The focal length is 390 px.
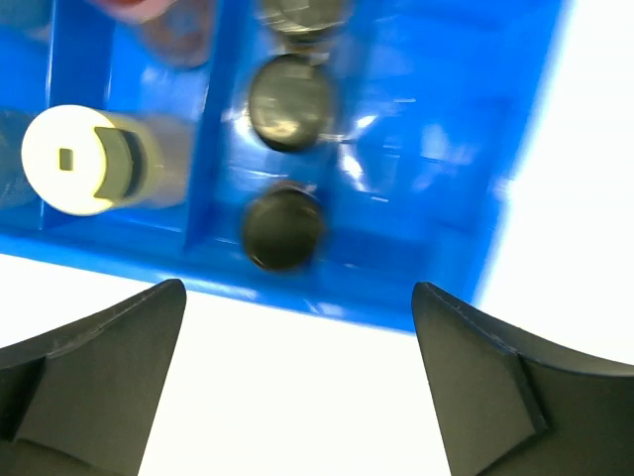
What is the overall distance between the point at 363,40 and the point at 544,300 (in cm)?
23.4

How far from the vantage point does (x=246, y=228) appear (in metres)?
0.17

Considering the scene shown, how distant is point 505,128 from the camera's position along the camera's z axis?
0.21 m

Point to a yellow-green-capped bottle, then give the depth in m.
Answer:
[79,161], 0.161 m

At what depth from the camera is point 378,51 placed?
0.831 feet

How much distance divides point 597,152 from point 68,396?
0.33 meters

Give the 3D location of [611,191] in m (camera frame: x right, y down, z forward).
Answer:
(0.217, -0.038, 0.277)

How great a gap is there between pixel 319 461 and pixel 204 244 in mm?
213

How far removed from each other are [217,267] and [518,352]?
17.4 cm

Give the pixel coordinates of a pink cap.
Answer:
[139, 8]

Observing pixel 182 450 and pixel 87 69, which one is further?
pixel 182 450

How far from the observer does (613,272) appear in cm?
29.1

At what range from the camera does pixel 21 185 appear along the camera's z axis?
0.20 meters

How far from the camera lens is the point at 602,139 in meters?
0.27

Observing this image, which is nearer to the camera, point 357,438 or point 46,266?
point 46,266

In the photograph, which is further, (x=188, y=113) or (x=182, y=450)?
(x=182, y=450)

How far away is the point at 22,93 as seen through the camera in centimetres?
25.9

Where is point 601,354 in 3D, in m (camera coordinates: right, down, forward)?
(0.231, 0.088, 0.306)

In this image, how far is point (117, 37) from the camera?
25.0cm
